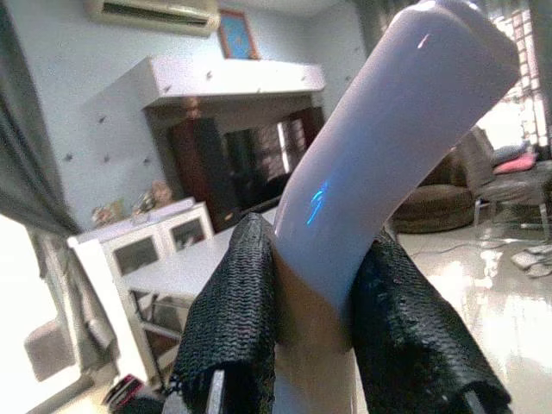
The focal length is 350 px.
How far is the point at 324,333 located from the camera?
0.08m

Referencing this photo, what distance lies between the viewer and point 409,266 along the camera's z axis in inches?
2.74

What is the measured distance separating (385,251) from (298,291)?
0.02 m

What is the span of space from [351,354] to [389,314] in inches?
1.06

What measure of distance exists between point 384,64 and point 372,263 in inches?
1.53

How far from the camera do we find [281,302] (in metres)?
0.08

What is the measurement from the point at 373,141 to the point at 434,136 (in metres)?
0.01

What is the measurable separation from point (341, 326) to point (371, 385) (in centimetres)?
1.5

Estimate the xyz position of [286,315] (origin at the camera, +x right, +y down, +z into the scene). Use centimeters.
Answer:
(0.3, 2.4, 7.8)

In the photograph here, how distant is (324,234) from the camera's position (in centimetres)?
7.1

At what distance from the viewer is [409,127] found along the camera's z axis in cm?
6.5

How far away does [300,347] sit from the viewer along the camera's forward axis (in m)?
0.08

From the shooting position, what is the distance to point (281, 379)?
84 mm

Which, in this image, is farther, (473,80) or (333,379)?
(333,379)

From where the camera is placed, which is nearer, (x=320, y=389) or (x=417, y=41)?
(x=417, y=41)

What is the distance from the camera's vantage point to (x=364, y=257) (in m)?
0.07

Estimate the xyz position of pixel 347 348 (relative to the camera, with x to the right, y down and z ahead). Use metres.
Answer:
(0.016, 0.033, 0.080)

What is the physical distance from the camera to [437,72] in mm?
62

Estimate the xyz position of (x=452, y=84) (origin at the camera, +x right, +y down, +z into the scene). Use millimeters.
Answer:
(32, -22, 63)

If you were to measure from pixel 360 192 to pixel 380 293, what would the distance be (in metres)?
0.02
